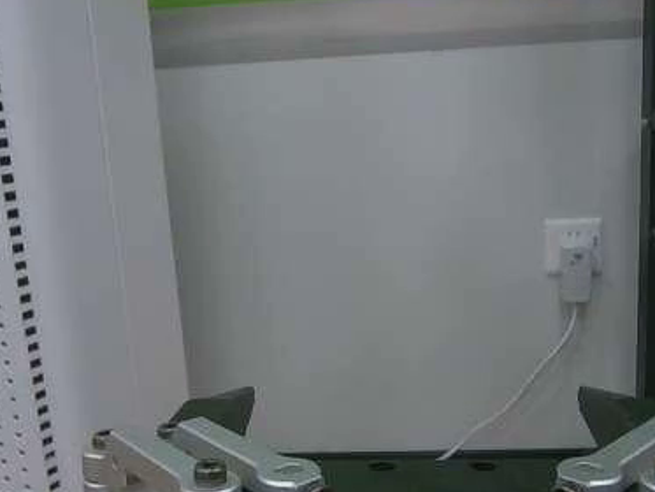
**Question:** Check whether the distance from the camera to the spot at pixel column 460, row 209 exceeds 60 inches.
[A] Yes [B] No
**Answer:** B

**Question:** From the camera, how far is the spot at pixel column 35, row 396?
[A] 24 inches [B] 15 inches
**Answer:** A

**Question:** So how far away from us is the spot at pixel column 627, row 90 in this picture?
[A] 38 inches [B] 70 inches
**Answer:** A

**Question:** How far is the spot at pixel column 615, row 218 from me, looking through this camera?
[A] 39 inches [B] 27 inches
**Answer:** A

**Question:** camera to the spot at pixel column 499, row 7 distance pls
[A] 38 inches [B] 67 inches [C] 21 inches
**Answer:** A

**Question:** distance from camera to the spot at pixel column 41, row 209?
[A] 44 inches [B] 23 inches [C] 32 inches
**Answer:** B

